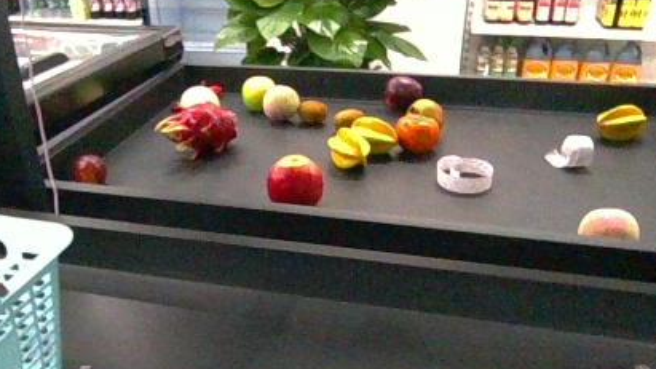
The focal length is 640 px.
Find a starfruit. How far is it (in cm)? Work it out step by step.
Location: (621, 123)
Edge pixels: (597, 123), (647, 123)
Apparent span = 647 − 597 = 50 px
Physical span ≈ 9.6 cm
Distance from the camera = focal length × physical span ÷ apparent span = 640 × 9.6 ÷ 50 = 122.9 cm
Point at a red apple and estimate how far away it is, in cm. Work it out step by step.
Location: (294, 176)
Edge pixels: (267, 180), (323, 180)
Apparent span = 323 − 267 = 56 px
Physical span ≈ 9.4 cm
Distance from the camera = focal length × physical span ÷ apparent span = 640 × 9.4 ÷ 56 = 107.4 cm
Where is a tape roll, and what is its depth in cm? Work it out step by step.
Location: (462, 174)
Edge pixels: (438, 174), (492, 174)
Apparent span = 492 − 438 = 54 px
Physical span ≈ 9.5 cm
Distance from the camera = focal length × physical span ÷ apparent span = 640 × 9.5 ÷ 54 = 112.6 cm
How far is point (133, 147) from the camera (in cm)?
134.1
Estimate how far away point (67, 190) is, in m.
1.007
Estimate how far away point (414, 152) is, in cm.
127.6
